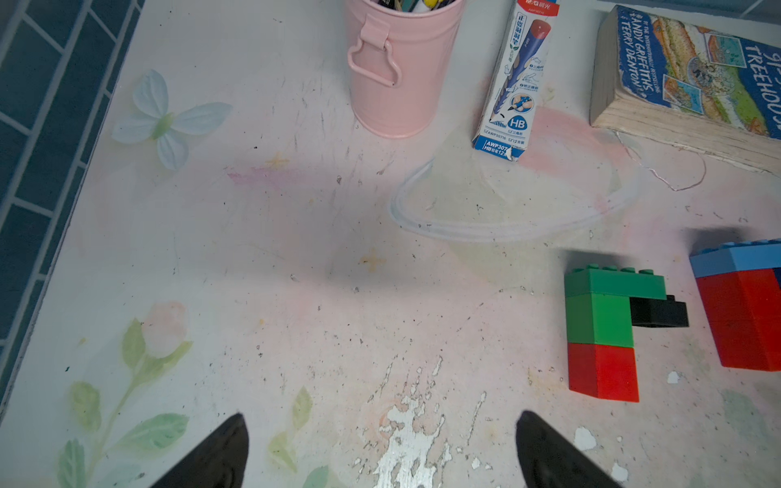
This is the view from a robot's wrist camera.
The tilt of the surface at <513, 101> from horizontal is 5°.
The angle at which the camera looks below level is 73°.
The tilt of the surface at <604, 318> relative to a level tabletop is 1°.
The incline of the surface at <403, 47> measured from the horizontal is 89°.
